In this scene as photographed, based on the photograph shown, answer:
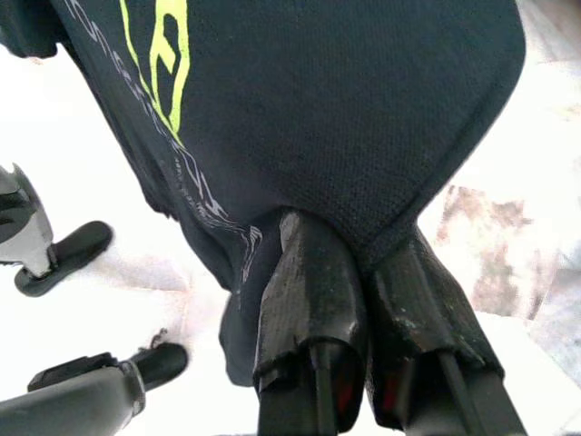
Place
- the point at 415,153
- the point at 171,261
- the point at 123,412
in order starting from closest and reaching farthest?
the point at 415,153
the point at 123,412
the point at 171,261

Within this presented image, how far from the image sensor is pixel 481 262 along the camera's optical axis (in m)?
0.876

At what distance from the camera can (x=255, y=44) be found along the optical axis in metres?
0.085

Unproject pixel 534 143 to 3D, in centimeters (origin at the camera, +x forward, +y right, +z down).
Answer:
(101.2, 68.3, -19.6)

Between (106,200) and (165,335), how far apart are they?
31.5 centimetres

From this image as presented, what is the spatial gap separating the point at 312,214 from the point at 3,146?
962mm

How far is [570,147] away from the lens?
1.025 meters

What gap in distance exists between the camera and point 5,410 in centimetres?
25.8

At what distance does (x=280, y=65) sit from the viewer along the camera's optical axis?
8.1 centimetres

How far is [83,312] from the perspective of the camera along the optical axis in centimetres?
71.7

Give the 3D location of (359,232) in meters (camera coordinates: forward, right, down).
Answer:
(0.067, 0.013, 0.003)

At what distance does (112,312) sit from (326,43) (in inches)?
30.59

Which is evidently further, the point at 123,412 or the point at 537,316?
the point at 537,316

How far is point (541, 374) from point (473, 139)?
0.997 metres

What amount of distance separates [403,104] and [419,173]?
0.014m

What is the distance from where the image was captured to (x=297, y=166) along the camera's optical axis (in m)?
0.077

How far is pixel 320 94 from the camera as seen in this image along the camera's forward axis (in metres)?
0.077

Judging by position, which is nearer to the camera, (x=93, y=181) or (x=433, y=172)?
(x=433, y=172)

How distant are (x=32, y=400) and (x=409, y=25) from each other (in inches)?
13.99

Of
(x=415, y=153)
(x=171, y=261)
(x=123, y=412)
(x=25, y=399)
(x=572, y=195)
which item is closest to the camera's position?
(x=415, y=153)

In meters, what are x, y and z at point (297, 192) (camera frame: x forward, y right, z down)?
(0.077, 0.002, -0.005)

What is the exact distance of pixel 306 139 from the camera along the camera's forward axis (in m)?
0.077
